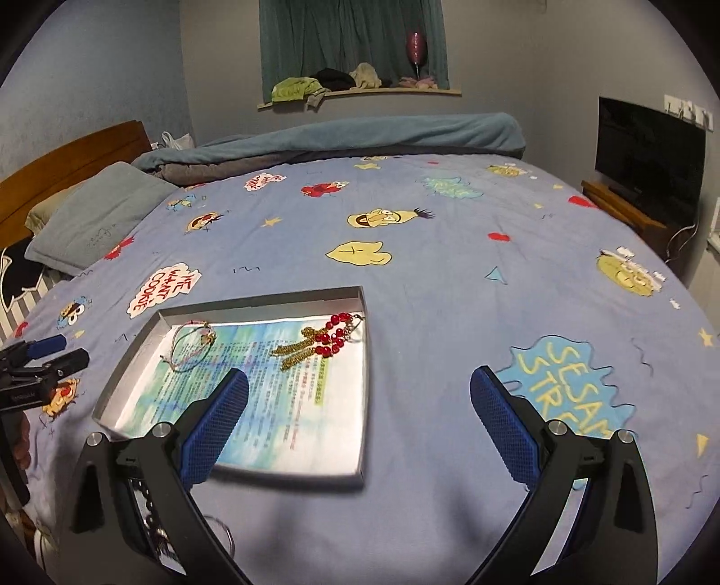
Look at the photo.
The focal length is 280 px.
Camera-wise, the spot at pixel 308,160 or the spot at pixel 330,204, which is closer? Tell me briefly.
Closer: the spot at pixel 330,204

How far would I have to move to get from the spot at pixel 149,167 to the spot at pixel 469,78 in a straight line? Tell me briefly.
226.1 centimetres

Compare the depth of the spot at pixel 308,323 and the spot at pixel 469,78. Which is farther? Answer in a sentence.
The farther one is the spot at pixel 469,78.

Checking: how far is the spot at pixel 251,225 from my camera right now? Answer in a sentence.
I'd estimate 57.2 centimetres.

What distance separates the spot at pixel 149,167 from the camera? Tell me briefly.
Roughly 99.2 centimetres from the viewpoint.

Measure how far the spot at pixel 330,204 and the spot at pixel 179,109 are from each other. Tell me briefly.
Roughly 211.7 centimetres.

